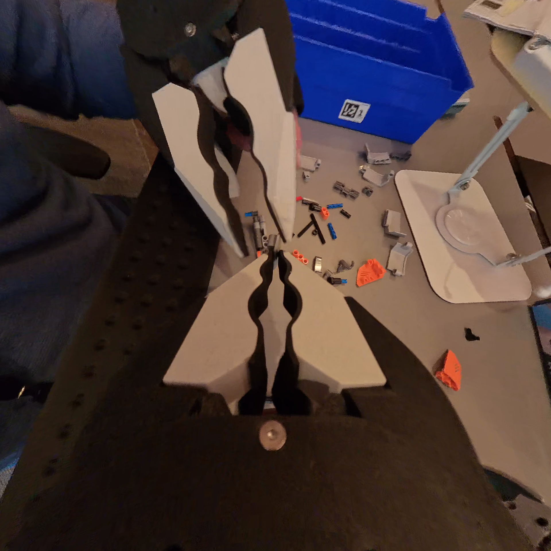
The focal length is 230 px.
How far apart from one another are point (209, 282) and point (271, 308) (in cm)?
7.5

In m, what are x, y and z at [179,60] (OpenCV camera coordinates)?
(-0.052, -0.115, 0.124)

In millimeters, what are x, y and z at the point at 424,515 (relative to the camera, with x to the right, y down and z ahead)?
(25, 41, 40)

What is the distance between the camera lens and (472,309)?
0.31 meters

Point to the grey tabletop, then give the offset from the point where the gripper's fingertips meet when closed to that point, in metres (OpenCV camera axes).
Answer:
[417, 343], offset (0.169, 0.096, 0.123)

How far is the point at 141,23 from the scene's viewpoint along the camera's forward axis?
0.398 ft

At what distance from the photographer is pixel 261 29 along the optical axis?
0.368 ft

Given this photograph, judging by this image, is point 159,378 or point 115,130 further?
point 115,130

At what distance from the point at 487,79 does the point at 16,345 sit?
3.220 ft

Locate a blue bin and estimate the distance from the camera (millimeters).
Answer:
(372,74), 317 millimeters

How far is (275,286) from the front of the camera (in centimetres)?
27.1

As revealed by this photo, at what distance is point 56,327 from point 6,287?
0.05 meters

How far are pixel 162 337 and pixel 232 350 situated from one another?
0.03 metres

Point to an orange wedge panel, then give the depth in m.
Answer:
[369,273], 0.299 m

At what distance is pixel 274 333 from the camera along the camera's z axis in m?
0.25

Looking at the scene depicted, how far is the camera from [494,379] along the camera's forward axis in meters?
0.28

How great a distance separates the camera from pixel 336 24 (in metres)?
0.42

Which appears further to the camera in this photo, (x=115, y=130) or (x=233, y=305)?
(x=115, y=130)

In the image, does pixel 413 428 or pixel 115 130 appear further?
pixel 115 130

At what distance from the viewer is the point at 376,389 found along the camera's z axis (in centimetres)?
6.3
